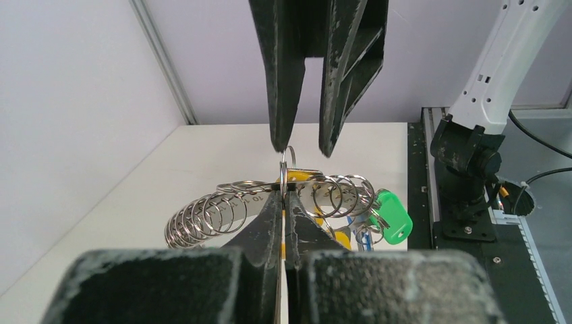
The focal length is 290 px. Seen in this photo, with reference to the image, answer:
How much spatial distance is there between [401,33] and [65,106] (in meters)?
0.76

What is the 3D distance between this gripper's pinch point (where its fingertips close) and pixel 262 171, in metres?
0.53

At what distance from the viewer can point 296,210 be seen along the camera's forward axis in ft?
0.38

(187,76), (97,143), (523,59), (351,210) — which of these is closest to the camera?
(351,210)

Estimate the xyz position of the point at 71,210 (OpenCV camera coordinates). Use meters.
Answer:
(-0.488, 0.105, 0.648)

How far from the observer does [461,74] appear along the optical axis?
2.204ft

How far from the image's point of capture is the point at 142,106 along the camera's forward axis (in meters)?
0.82

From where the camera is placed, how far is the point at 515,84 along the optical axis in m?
0.37

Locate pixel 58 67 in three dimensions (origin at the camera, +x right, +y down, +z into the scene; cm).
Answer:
(-48.7, -20.5, 60.8)

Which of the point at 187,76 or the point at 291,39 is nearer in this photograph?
the point at 291,39

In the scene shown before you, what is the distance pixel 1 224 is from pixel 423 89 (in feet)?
3.07

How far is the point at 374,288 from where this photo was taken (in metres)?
0.03

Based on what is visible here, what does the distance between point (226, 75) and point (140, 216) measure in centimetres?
45.8

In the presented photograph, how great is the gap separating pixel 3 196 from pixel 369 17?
69.9 cm

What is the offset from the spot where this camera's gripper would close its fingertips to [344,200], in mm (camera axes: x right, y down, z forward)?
(31, 1, -1)

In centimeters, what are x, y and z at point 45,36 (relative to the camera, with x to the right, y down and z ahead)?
(-49.3, -25.9, 58.5)

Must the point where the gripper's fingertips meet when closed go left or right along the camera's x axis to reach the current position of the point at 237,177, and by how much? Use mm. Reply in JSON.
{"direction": "left", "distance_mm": 115}

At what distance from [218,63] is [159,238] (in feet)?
1.69

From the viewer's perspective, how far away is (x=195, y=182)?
0.69 m

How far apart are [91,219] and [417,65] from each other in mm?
839

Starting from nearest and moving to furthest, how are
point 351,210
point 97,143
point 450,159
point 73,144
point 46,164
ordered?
1. point 351,210
2. point 450,159
3. point 46,164
4. point 73,144
5. point 97,143

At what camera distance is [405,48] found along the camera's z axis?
0.67 meters

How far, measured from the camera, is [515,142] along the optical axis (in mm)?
580

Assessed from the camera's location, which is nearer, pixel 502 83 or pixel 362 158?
pixel 502 83

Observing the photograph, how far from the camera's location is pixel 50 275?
21.63 inches

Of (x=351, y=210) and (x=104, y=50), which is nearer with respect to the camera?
(x=351, y=210)

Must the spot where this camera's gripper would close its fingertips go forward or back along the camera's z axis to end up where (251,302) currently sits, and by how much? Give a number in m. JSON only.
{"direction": "back", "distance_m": 0.103}
